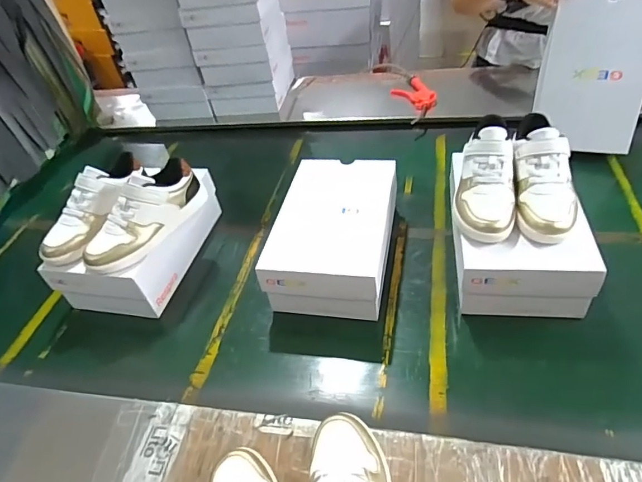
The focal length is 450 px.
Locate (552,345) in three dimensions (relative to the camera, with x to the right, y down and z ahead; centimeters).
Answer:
(34.3, 15.5, 65.2)

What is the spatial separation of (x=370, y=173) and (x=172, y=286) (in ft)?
1.386

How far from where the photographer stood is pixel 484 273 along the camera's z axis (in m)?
0.637

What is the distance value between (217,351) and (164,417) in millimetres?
133

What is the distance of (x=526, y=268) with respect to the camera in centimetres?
62.3

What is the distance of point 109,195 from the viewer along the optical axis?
2.510 feet

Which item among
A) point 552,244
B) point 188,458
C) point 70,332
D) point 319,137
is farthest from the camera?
point 319,137

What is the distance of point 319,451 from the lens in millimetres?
510

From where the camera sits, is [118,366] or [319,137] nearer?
[118,366]

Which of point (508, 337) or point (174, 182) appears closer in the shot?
point (508, 337)

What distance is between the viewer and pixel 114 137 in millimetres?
1356

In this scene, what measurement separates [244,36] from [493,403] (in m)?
0.983

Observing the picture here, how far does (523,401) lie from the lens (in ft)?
1.985

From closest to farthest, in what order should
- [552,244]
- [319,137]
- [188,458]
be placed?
1. [188,458]
2. [552,244]
3. [319,137]

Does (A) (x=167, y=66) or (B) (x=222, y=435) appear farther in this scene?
(A) (x=167, y=66)

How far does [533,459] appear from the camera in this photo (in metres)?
0.515

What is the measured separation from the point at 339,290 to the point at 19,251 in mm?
811

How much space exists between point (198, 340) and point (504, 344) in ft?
1.760

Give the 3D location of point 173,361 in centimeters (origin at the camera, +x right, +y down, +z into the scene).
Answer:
(-26.0, 21.3, 79.3)

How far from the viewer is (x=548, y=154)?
664mm

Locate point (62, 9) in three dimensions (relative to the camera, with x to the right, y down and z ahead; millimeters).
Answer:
(-1252, -1123, 2192)

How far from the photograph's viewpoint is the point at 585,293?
64.0cm

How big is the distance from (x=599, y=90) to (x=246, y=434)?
0.931 metres
